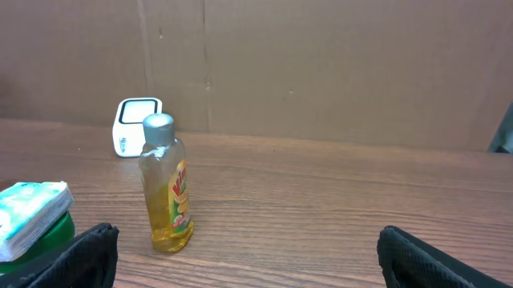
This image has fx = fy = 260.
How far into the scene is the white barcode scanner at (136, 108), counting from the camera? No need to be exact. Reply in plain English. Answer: The white barcode scanner at (136, 108) sits about 55 centimeters away.
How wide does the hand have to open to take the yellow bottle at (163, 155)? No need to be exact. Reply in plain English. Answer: About 5 centimeters, judging by the image.
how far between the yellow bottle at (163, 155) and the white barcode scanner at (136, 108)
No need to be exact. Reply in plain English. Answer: Estimated: 33 centimeters.
